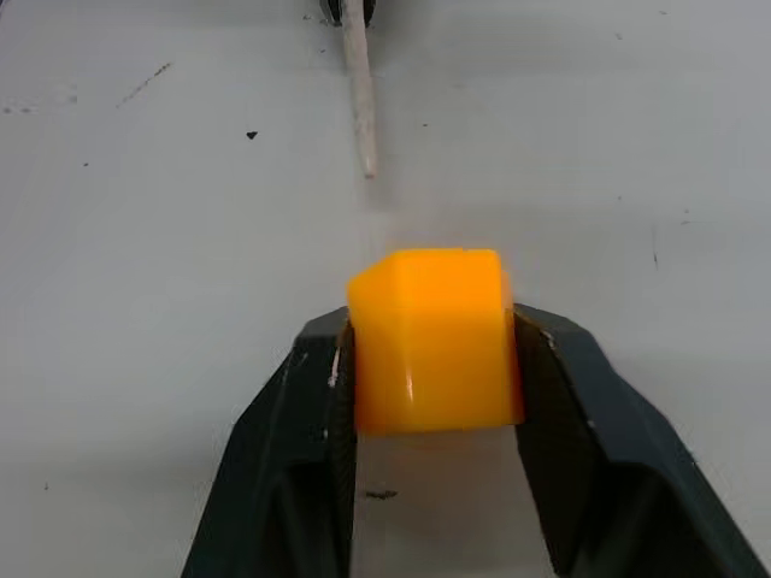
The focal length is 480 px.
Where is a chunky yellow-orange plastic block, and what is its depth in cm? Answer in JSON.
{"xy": [431, 316], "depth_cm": 7.8}
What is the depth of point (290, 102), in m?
0.120
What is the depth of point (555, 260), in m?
0.110
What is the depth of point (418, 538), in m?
0.079
